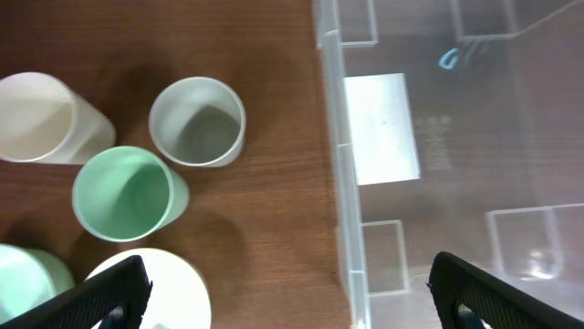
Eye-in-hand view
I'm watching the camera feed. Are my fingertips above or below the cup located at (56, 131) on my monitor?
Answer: below
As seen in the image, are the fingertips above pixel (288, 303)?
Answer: yes
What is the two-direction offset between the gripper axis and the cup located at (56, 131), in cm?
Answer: left by 24.3, down by 2.9
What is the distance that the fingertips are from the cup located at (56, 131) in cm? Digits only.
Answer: 32.5
